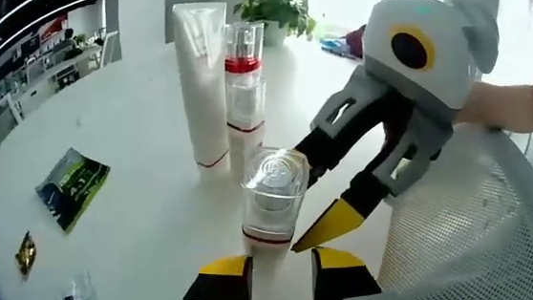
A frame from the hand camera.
Set the gripper width for the small bottle @ column 276, row 176: how wide is it, in centimeters? A rough figure will do. Say it as you would aloud. Three centimetres.
Tell me: the potted plant @ column 280, row 9 or the small bottle @ column 276, row 176, which is nearer the camera? The small bottle.
Say the depth of the white REVITALIFT tube @ column 197, row 21. Report lengths in centimeters. A rough figure will do. Say it as you would aloud. Twelve centimetres.
